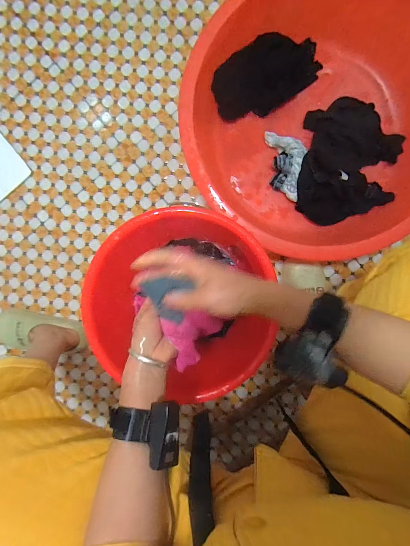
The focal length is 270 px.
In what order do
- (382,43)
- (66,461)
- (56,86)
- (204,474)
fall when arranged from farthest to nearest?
(56,86), (382,43), (204,474), (66,461)

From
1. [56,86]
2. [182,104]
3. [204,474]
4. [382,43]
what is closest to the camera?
[204,474]

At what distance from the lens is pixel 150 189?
2.390 ft

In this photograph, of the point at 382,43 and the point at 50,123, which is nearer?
the point at 382,43

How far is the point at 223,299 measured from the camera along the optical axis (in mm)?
299

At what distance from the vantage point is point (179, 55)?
2.367 ft

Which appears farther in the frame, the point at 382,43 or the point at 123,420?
the point at 382,43

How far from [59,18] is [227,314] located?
934 mm

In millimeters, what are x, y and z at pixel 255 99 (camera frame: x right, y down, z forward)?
(128, -437, 690)

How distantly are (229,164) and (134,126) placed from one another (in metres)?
0.269

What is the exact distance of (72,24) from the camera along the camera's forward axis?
28.65 inches

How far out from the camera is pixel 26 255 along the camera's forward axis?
0.748m

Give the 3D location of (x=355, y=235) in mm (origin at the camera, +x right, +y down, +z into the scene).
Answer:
(372, -93, 678)

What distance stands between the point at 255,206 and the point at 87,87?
1.790 ft

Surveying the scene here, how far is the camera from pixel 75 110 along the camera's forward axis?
726mm

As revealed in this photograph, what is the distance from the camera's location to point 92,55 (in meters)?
0.729

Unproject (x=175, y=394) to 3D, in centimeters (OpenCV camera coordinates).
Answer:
(-4.7, 19.4, 43.6)

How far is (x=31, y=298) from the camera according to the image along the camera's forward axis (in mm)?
750

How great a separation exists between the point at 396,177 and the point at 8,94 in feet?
3.350

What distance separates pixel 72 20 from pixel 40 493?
1024 mm

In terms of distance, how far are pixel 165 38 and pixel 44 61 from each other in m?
0.329

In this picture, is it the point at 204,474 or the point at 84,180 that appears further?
the point at 84,180

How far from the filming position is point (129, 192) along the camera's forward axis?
0.727m
